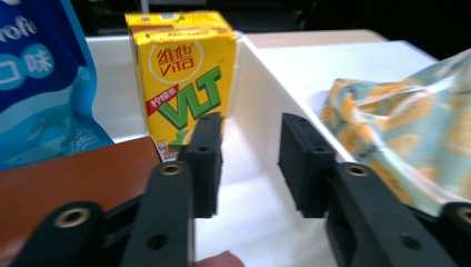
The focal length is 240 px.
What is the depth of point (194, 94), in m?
0.173
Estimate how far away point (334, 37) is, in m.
0.484
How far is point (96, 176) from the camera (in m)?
0.132
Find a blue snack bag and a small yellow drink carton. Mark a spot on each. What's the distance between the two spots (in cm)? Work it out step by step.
Blue snack bag: pixel (49, 128), depth ≈ 13.9 cm
Small yellow drink carton: pixel (183, 43), depth ≈ 14.3 cm
Offset across the image ≈ 9.2 cm
Depth offset = 14.3 − 13.9 = 0.4 cm
Straight-line distance = √(offset across the image² + depth offset²) = √(9.2² + 0.4²) = 9.2 cm
